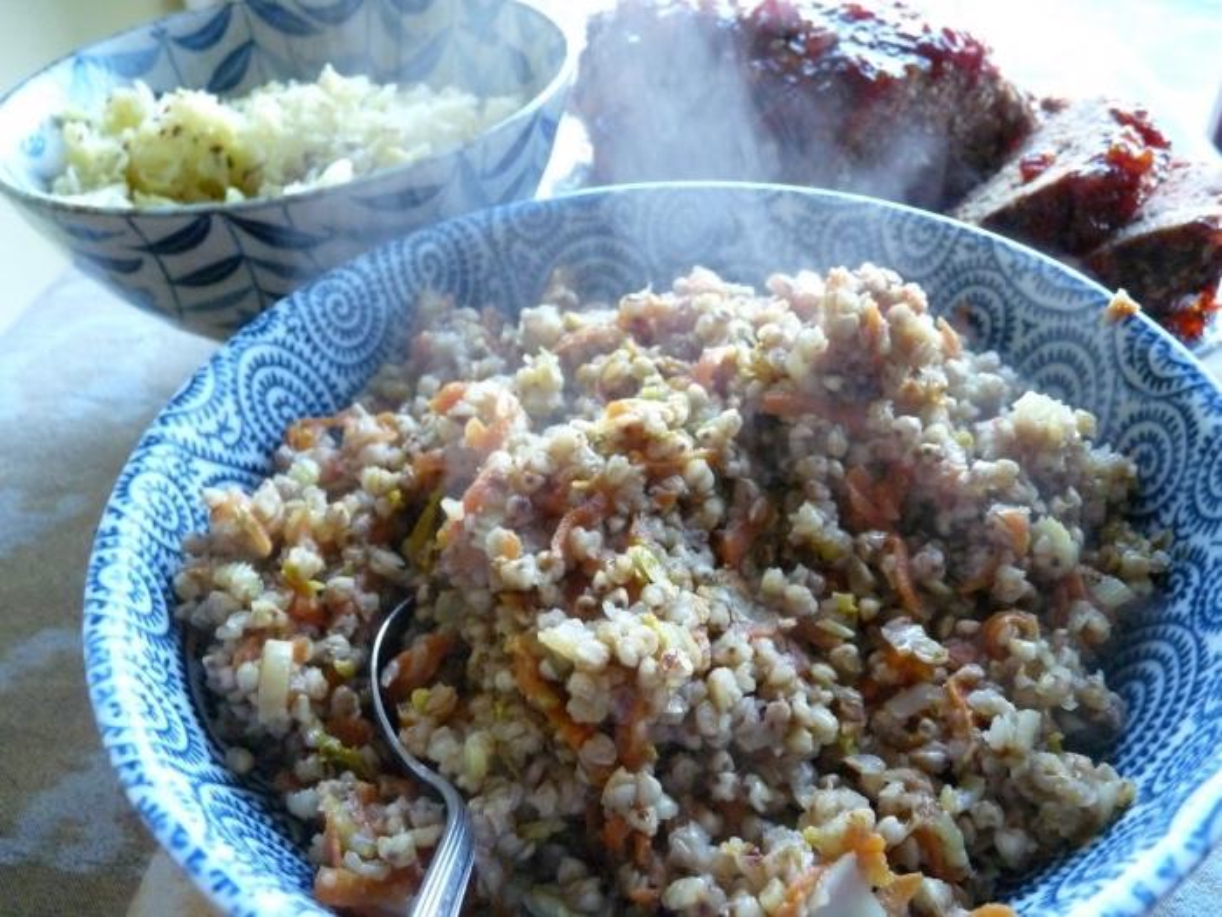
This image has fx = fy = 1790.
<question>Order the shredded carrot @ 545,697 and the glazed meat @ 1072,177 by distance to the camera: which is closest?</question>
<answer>The shredded carrot.</answer>
